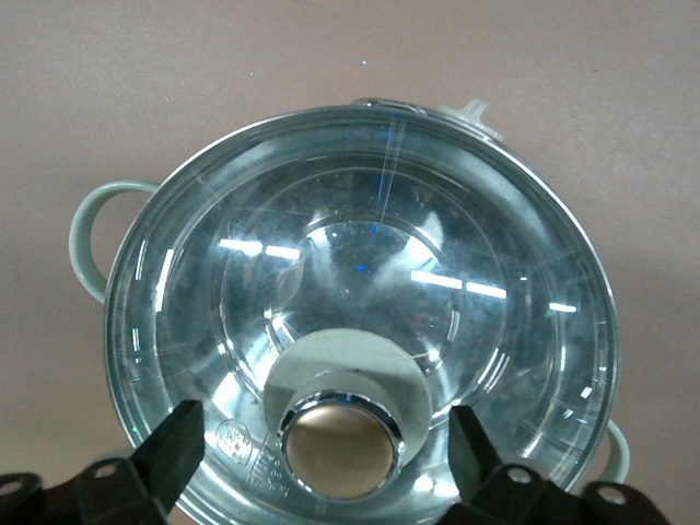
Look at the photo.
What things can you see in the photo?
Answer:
I can see a pot with pale green side handles, a clear lid with a knob, and two dark gripper fingers on a plain brownish surface.
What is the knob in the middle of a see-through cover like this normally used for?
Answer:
It is normally used for holding the cover when lifting it off or putting it back on.
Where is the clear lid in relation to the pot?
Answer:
The clear lid is on top of the pot.
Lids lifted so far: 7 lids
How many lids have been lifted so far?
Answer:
So far, 7 lids have been lifted.
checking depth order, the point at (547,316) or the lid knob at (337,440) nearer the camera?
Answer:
The lid knob at (337,440)
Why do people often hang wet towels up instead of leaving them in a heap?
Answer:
Hanging them up lets air reach more of the fabric, so they dry faster and are less likely to smell musty.
